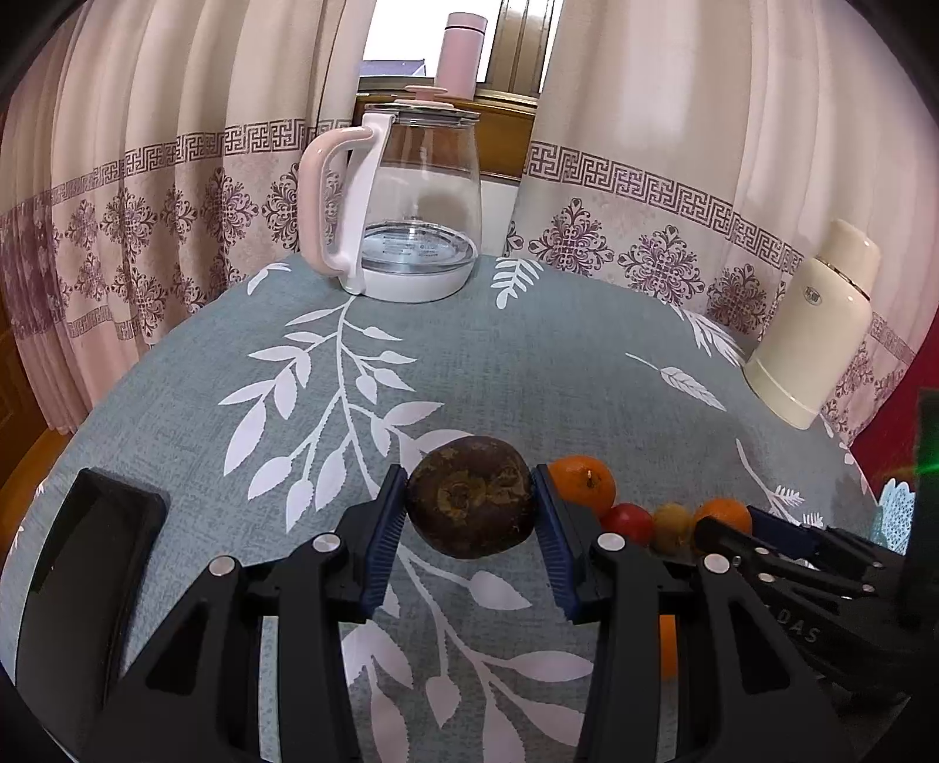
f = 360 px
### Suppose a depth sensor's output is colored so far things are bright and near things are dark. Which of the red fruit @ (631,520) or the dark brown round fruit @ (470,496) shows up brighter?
the red fruit

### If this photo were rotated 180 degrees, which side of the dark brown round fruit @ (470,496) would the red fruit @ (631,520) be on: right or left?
left

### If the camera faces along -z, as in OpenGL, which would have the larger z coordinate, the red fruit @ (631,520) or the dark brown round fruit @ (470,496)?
the dark brown round fruit

